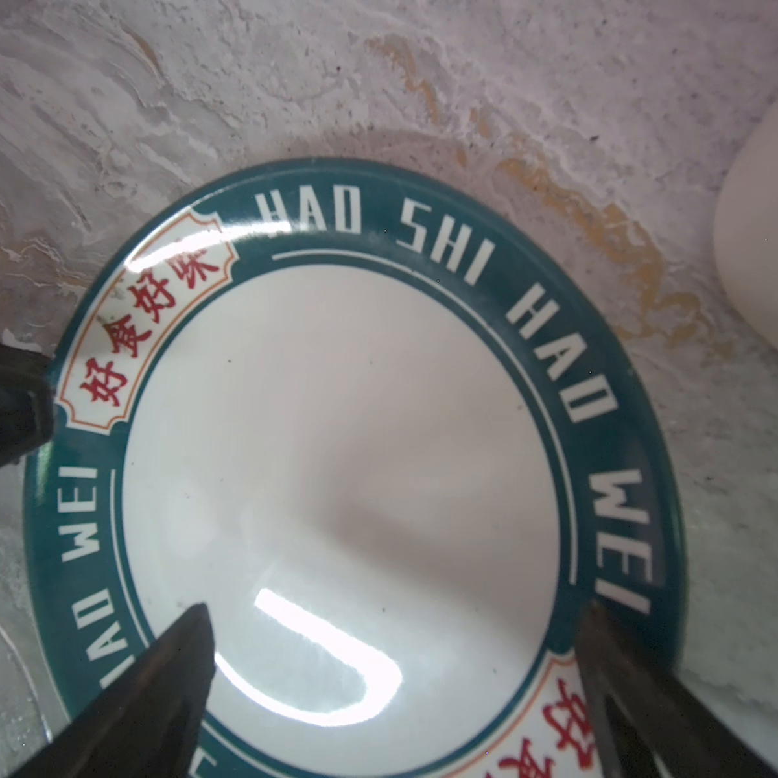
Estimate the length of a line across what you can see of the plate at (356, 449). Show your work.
Actual size ≈ 17.7 cm
Edge pixels: (29, 470), (669, 466)
Size in the image = √((669 − 29)² + (470 − 466)²) = 640 px
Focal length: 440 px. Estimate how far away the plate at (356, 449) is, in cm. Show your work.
Depth = focal length × actual size / size in the image = 440 × 17.7 / 640 = 12.2 cm
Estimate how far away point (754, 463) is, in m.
0.100
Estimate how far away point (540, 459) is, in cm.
10.6
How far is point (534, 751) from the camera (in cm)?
10.3
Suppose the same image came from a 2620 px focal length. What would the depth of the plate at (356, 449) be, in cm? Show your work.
Depth = focal length × actual size / size in the image = 2620 × 17.7 / 640 = 72.5 cm
